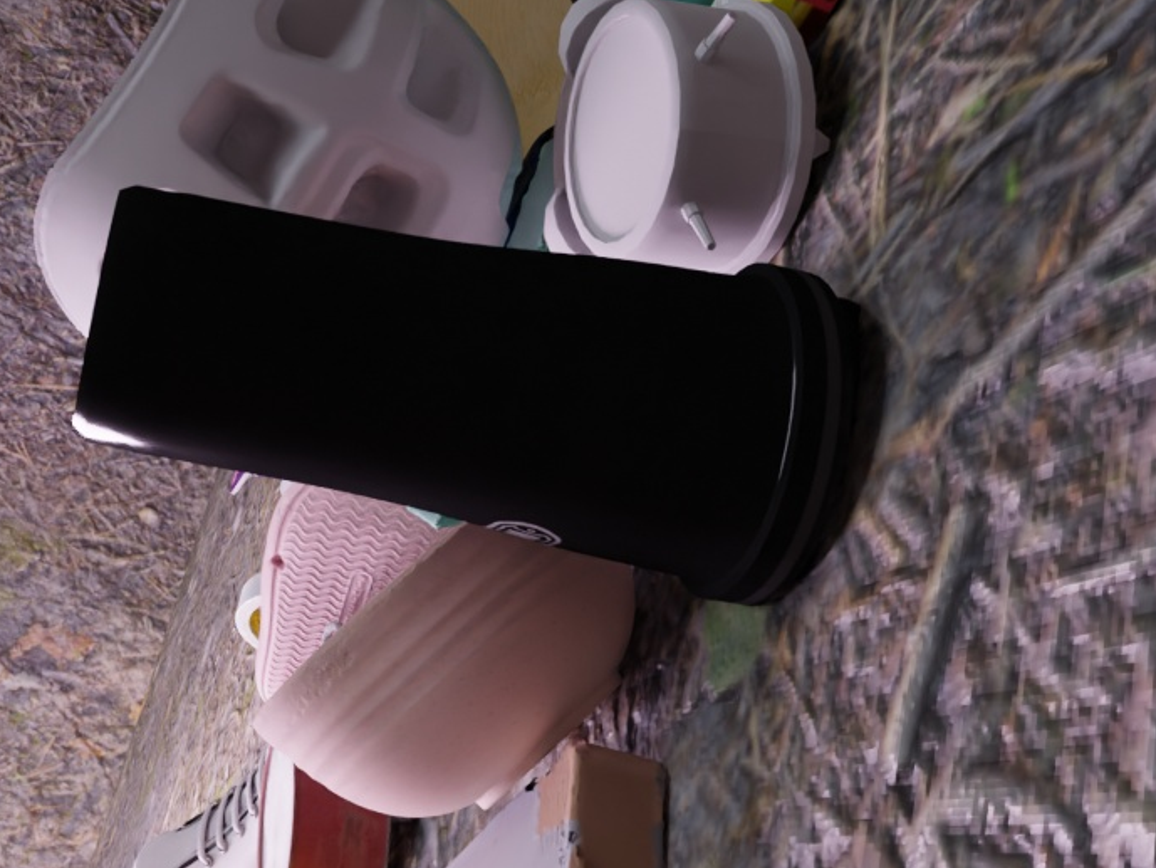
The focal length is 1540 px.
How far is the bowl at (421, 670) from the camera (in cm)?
54.8
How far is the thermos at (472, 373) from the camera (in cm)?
45.6
